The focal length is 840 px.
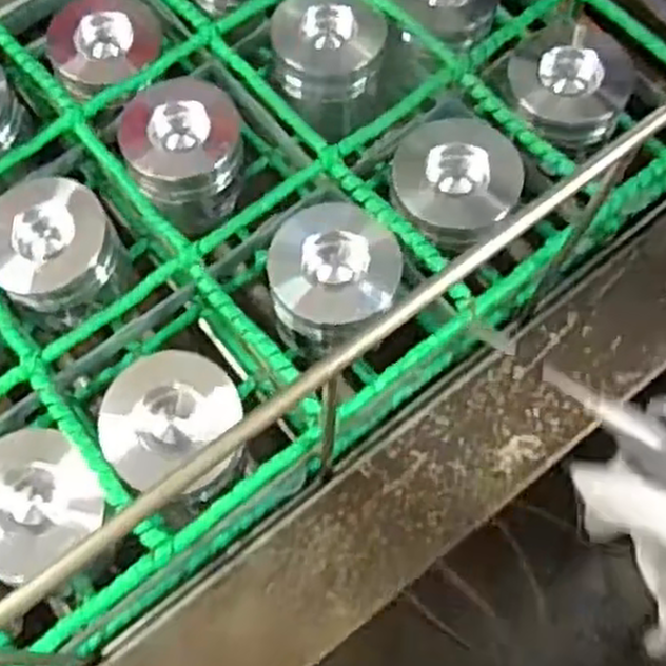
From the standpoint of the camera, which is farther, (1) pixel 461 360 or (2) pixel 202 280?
(1) pixel 461 360

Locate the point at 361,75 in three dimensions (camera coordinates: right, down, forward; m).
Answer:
(0.024, -0.212, 0.681)

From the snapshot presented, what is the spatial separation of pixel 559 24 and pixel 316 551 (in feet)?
1.557

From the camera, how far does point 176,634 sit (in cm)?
56.3

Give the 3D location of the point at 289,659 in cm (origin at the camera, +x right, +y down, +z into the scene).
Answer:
(-3.0, 21.2, 56.7)

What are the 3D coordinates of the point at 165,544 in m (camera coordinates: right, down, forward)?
(-0.103, 0.128, 0.517)

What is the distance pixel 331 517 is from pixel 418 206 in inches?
9.26

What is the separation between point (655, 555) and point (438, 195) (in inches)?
11.61

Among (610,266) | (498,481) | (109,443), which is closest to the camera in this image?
(109,443)

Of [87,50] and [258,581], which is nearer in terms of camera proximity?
[258,581]

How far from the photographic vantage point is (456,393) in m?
0.626

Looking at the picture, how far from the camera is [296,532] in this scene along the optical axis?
1.936ft

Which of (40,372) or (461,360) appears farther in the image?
(461,360)

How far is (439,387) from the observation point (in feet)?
2.072

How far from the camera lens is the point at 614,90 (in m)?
0.697

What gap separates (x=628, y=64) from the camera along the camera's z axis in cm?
69.3

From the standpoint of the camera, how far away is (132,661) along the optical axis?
561mm

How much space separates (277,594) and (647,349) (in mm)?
323

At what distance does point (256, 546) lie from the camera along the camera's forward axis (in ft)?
1.918

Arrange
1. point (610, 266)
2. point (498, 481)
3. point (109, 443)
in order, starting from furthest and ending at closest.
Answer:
point (610, 266)
point (498, 481)
point (109, 443)

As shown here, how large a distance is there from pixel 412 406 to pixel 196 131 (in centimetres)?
26.5

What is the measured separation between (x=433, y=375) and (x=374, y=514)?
4.57 inches

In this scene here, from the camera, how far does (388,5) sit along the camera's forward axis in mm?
684
